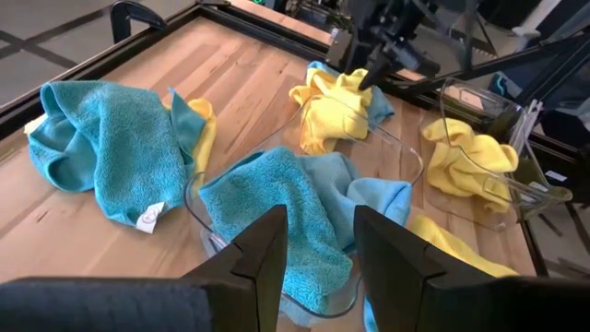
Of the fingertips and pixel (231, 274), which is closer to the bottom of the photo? Pixel (231, 274).
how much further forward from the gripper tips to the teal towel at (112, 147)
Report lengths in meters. 0.219m.
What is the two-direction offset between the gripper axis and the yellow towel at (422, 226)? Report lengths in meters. 0.134m to the right, 0.124m down.
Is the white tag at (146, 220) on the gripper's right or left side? Left.
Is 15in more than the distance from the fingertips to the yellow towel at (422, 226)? Yes.
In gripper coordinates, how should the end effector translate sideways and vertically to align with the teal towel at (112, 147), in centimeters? 21.6cm to the left, 3.4cm down.
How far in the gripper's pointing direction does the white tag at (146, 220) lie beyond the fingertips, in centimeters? 17.7cm.
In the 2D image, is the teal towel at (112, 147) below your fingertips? No.
